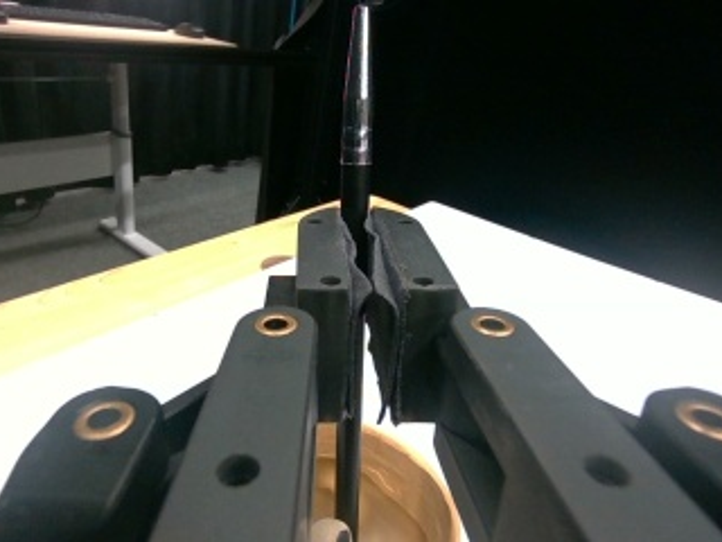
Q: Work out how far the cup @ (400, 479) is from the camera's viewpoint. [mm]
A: 151 millimetres
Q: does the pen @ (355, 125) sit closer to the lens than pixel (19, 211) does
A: yes
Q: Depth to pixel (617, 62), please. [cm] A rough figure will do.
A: 89 centimetres
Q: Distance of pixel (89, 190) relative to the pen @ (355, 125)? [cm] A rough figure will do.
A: 243 centimetres
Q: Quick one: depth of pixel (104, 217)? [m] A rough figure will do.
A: 1.94 metres
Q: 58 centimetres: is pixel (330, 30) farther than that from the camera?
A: yes
